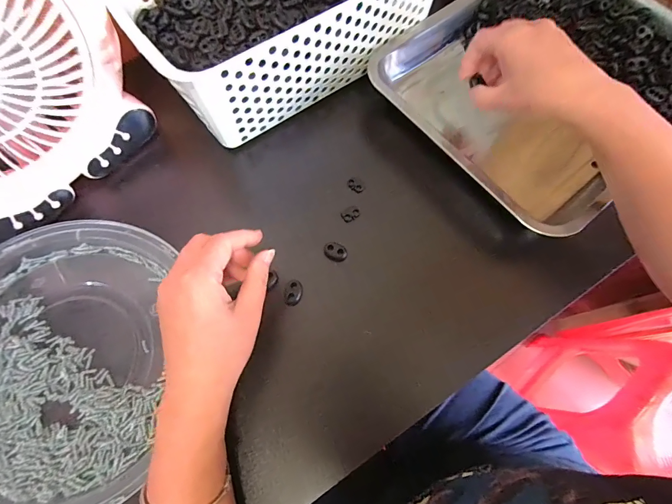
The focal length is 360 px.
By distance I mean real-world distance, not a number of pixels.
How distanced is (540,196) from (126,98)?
18.41 inches

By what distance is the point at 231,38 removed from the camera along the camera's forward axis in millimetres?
377

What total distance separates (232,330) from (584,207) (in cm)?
32.1

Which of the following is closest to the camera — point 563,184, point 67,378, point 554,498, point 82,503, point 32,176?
point 554,498

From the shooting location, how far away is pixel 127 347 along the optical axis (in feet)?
1.02

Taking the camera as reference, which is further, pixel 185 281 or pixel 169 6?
pixel 169 6

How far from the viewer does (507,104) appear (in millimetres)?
320

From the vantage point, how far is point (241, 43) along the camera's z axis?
14.73 inches

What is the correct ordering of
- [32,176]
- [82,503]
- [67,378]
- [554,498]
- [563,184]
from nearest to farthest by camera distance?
[554,498] → [82,503] → [67,378] → [32,176] → [563,184]

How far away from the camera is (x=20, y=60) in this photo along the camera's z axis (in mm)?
277

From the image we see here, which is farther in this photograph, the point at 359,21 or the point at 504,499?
the point at 359,21

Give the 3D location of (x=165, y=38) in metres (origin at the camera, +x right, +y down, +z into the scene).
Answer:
(-0.187, -0.234, 0.392)

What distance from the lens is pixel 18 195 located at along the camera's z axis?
335 mm

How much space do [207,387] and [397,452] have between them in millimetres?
311

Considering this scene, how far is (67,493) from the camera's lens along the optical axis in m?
0.27

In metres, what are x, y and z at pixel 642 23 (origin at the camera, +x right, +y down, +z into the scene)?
(0.375, -0.279, 0.437)

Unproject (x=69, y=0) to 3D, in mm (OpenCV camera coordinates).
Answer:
(-215, -204, 290)

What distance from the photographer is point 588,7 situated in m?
0.46

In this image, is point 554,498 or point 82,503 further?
point 82,503

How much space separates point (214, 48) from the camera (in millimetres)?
372

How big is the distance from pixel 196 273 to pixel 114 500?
19.0 centimetres

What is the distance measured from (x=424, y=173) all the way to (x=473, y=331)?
209 mm

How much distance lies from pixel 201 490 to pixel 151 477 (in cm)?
3.4
